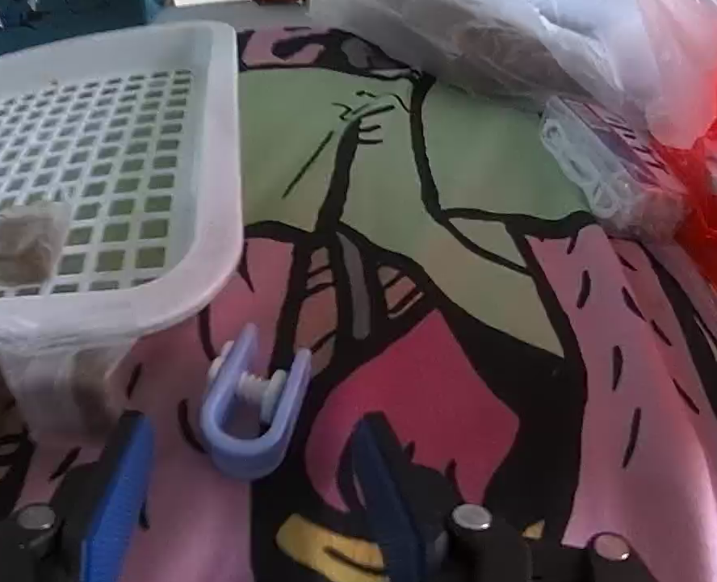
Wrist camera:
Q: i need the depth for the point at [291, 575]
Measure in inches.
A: 4 inches
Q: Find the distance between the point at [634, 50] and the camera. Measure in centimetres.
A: 22 centimetres
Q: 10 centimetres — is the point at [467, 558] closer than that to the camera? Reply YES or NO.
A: YES
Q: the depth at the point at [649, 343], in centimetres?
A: 16 centimetres
